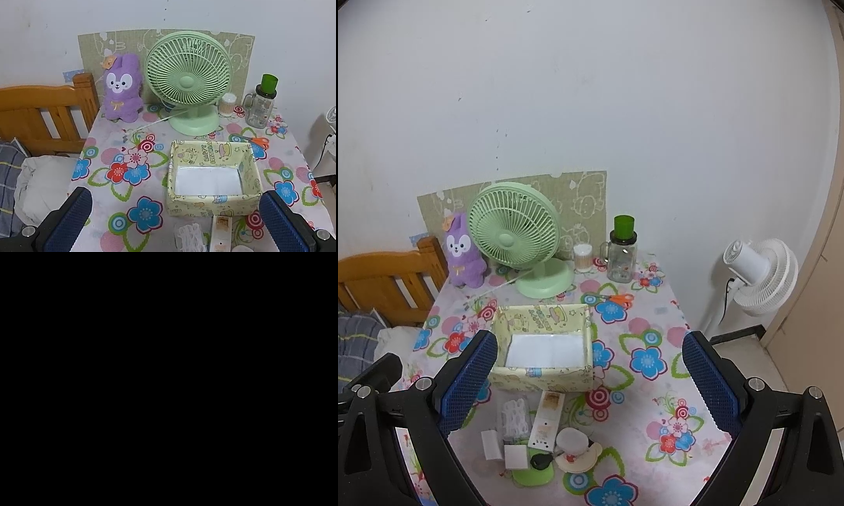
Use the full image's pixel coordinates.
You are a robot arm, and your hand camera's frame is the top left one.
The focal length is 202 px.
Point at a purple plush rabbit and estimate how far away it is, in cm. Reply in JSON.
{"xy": [121, 92], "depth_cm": 61.9}
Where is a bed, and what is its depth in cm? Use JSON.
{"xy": [24, 118], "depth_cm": 74.8}
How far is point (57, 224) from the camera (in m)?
0.074
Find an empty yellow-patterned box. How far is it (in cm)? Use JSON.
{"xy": [215, 199], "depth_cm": 36.6}
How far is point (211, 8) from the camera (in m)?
0.535
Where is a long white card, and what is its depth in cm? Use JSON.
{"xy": [219, 241], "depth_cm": 36.9}
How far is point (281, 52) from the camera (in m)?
0.624
